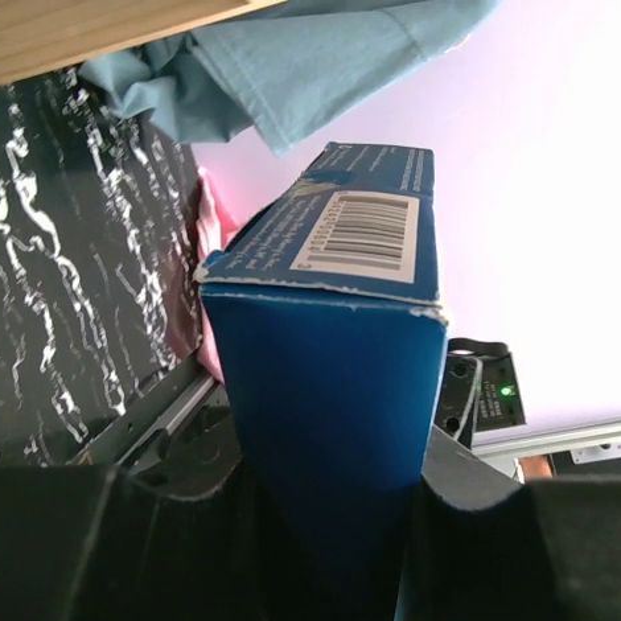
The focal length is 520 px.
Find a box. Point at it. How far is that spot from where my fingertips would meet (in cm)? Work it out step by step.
Where the fingertips would meet: pixel (336, 389), depth ≈ 14.9 cm
Box: pixel (321, 300), depth ≈ 6.8 cm
Ahead = object depth - fingertip depth = 6.8 - 14.9 = -8.1 cm
Right of the fingertips ≈ -0.1 cm
Down from the fingertips ≈ -2.2 cm
Distance = sqrt(ahead^2 + right^2 + down^2) = sqrt((-8.1)^2 + (-0.1)^2 + (-2.2)^2) = 8.4 cm
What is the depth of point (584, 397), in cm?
87.1
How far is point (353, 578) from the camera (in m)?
0.098
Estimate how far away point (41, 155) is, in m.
0.409
